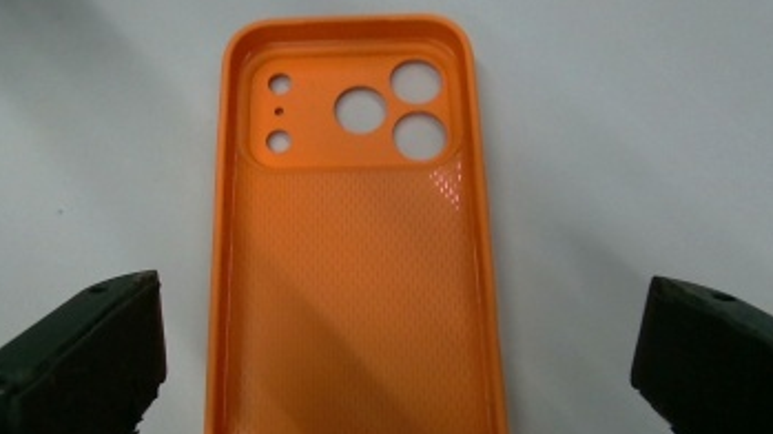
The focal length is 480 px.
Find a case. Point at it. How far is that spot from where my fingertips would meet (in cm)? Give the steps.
Where the fingertips would meet: pixel (387, 287), depth: about 11.2 cm
Case: pixel (357, 293), depth: about 13.4 cm
Forward = object depth - fingertip depth = 13.4 - 11.2 = 2.2 cm
Right of the fingertips: about -0.7 cm
Down from the fingertips: about 0.3 cm
Distance = sqrt(forward^2 + right^2 + down^2) = sqrt(2.2^2 + (-0.7)^2 + 0.3^2) = 2.3 cm
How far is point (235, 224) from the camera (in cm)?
14.2
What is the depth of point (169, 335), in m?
0.136
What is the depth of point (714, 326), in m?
0.071
